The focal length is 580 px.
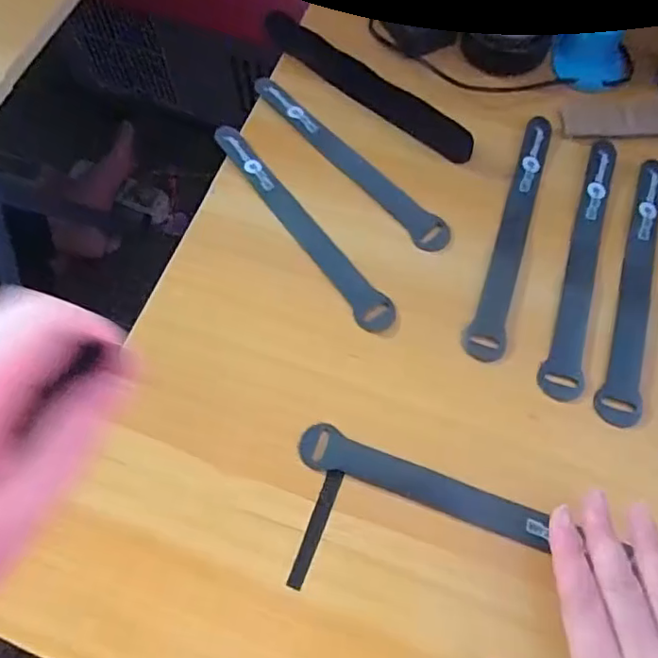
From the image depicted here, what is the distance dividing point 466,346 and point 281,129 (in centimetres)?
22.7

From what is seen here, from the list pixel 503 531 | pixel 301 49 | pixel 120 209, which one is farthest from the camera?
pixel 120 209

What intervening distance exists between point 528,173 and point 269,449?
28.2 centimetres

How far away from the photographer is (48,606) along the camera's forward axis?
307mm

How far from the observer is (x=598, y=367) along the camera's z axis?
0.367 m

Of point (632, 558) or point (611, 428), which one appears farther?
point (611, 428)

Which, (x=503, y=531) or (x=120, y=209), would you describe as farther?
(x=120, y=209)

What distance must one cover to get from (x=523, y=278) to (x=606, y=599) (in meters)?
0.202

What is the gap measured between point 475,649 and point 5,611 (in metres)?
0.245

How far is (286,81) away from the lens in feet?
1.618

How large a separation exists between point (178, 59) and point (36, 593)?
86.7 centimetres

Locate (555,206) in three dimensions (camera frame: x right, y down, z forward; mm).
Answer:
(166, -90, 427)

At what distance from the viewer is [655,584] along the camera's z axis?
282 mm

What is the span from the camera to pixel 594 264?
402 mm

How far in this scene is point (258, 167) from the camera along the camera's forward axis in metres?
0.442

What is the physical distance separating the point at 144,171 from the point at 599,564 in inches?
36.44

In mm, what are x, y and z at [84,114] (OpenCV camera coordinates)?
(-376, -329, 884)

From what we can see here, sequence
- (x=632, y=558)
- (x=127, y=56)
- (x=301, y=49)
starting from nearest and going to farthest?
(x=632, y=558), (x=301, y=49), (x=127, y=56)

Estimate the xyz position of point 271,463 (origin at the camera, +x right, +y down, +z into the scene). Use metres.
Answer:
(-0.033, 0.077, 0.336)

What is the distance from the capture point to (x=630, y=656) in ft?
0.868

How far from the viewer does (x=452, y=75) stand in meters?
0.488

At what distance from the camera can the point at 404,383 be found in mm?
359

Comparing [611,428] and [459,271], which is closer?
[611,428]
